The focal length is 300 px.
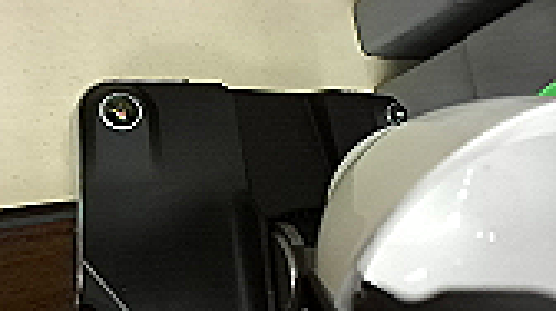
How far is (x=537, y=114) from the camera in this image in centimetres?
12.4

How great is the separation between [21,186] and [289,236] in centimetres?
57.0

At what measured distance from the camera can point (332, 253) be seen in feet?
0.499

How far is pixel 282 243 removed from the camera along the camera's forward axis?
0.395 meters

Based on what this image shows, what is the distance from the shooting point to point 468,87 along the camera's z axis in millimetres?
764

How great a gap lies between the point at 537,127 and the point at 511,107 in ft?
0.047

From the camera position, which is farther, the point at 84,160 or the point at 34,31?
the point at 34,31

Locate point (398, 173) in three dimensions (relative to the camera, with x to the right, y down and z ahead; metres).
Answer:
(0.058, 0.009, 0.146)

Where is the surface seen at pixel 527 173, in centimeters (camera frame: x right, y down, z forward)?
(12.3, 0.9, 14.8)

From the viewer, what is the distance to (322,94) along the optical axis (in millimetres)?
606

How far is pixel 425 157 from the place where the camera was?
139mm

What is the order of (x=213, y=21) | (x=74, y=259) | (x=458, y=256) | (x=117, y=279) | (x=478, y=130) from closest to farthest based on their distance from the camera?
(x=478, y=130) → (x=458, y=256) → (x=117, y=279) → (x=74, y=259) → (x=213, y=21)

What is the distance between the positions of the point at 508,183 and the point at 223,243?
1.159 feet

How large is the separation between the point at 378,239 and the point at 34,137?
746 mm

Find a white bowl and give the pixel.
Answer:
[448, 206]

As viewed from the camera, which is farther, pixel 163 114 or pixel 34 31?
pixel 34 31

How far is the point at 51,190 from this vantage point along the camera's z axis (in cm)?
61.9

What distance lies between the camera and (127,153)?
0.423 metres
